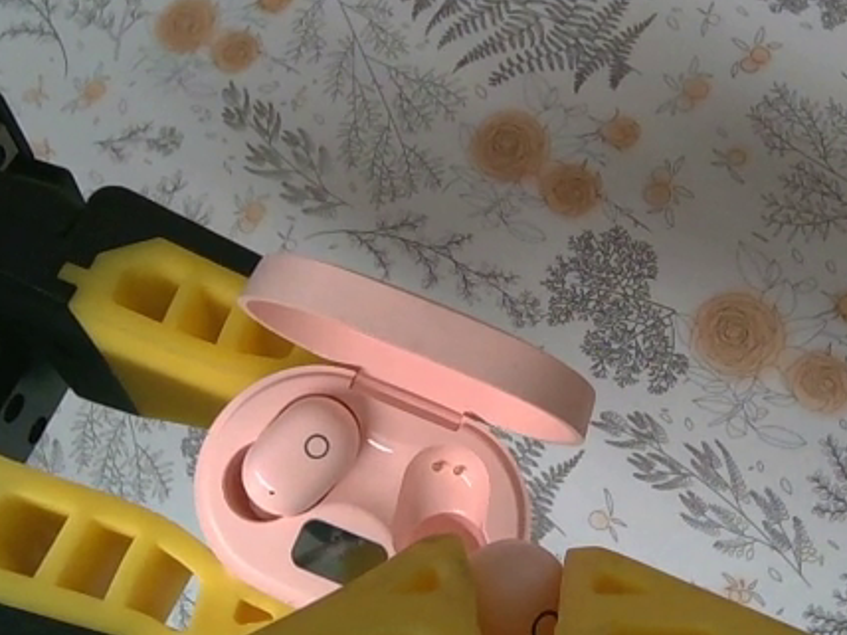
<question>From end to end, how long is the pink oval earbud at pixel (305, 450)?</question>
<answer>0.02 m</answer>
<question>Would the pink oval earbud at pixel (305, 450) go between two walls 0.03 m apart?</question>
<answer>Yes</answer>
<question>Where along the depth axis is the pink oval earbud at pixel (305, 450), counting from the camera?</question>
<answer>0.13 m</answer>
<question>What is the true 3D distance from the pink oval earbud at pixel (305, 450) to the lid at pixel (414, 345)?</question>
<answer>0.03 m</answer>
